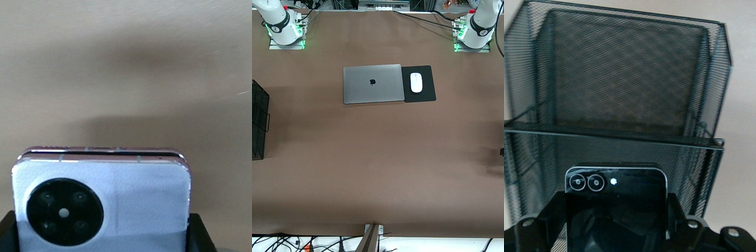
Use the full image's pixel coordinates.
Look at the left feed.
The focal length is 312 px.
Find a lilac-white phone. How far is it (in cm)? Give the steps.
Pixel: (100, 213)
Endpoints: (17, 220), (187, 220)
Size in pixels = 187 - 17 = 170 px
Physical size ≈ 7.2 cm
Distance from the camera = focal length * physical size / size in pixels = 312 * 7.2 / 170 = 13.2 cm
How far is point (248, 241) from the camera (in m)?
0.22
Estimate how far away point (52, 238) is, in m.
0.13
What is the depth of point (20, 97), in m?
0.21
